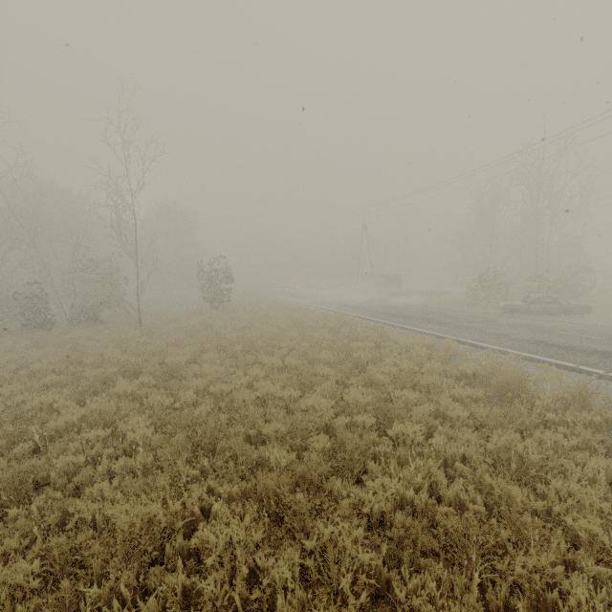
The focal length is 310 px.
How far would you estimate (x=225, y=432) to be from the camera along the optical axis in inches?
217

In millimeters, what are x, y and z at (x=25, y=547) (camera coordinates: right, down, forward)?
(-3461, 2977, 3773)

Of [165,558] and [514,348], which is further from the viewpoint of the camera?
[514,348]

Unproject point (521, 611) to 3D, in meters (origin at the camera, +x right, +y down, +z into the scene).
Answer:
(1.90, 2.69, 2.70)

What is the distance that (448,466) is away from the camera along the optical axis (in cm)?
491

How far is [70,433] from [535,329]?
16.2m

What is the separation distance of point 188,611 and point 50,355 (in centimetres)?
1245

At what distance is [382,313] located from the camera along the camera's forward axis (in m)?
20.4

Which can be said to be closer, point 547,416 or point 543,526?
point 543,526

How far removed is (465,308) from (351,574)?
22.6m

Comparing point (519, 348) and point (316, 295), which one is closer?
point (519, 348)

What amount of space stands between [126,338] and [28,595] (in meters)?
13.7

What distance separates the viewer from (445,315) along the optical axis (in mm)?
18031

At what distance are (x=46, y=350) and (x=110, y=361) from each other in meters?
5.48

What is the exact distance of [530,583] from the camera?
2.88m

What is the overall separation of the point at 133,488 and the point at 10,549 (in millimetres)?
1321

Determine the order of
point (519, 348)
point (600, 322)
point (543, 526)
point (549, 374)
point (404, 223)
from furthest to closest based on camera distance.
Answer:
point (404, 223)
point (600, 322)
point (519, 348)
point (549, 374)
point (543, 526)

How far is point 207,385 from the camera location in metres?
8.42

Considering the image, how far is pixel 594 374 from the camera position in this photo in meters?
8.09

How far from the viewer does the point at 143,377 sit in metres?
8.55

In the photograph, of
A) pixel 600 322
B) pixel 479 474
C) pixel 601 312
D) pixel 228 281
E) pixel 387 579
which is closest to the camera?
pixel 387 579

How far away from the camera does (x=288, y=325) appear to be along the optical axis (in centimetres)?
1631

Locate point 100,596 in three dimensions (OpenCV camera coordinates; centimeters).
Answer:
(-204, 289, 304)
